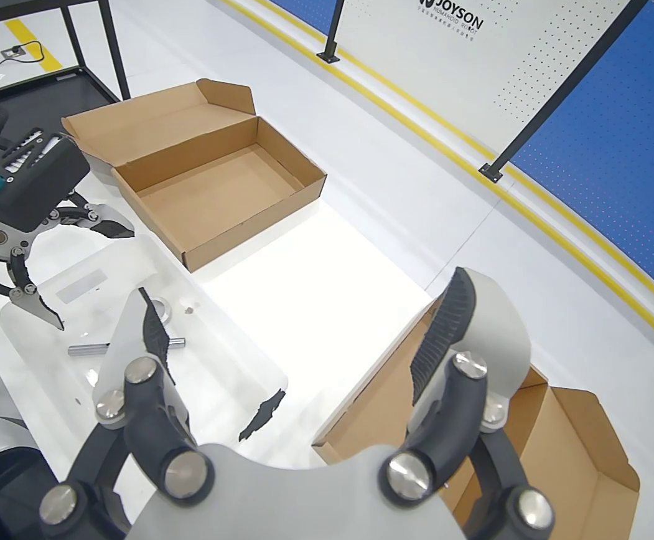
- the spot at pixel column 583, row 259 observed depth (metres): 1.86
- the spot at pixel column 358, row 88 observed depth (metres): 2.09
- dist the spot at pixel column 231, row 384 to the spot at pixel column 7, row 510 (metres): 0.60
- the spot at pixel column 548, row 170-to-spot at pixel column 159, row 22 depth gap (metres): 0.27
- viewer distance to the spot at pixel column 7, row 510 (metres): 0.50
